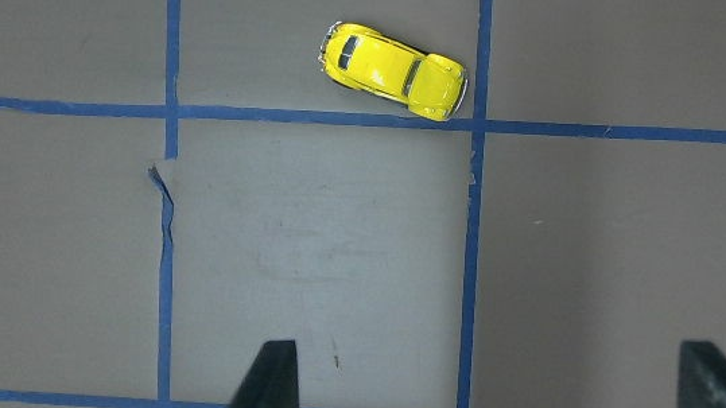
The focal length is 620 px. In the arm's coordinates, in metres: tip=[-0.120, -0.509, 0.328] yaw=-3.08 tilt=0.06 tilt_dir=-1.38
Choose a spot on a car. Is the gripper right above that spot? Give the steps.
Car: pixel (360, 58)
Where the gripper would land: (454, 184)
Offset right in the image ~ -0.068 m
Offset up in the image ~ 0.098 m
Image right, in the arm's axes = (cos(yaw), sin(yaw)) = (cos(-3.08), sin(-3.08)) = (-0.998, -0.062)
Image up, in the arm's axes = (-sin(yaw), cos(yaw)) = (0.062, -0.998)
Move = offset right * image right + offset up * image up = -0.068 * (-0.998, -0.062) + 0.098 * (0.062, -0.998) = (0.074, -0.094) m
Target = tip + move = (-0.120, -0.509) + (0.074, -0.094) = (-0.046, -0.603) m
Length of the move = sqrt(0.074**2 + (-0.094)**2) = 0.120 m
Lined up (within 0.02 m)? 0.120 >= 0.02, so no
